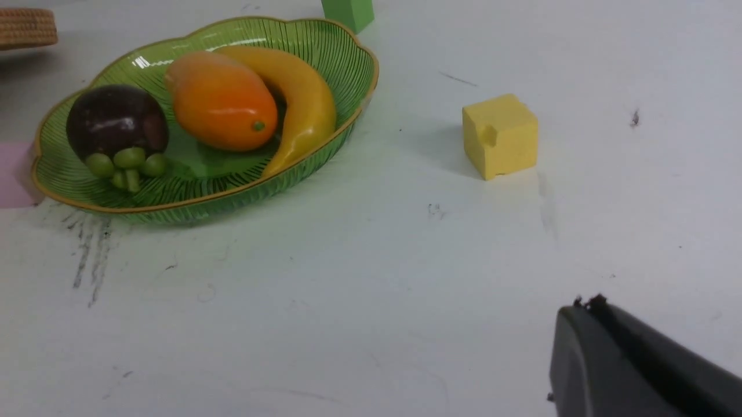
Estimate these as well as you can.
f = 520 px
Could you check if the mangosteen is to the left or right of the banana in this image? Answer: Left.
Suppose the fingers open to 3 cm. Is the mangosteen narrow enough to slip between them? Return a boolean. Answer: False
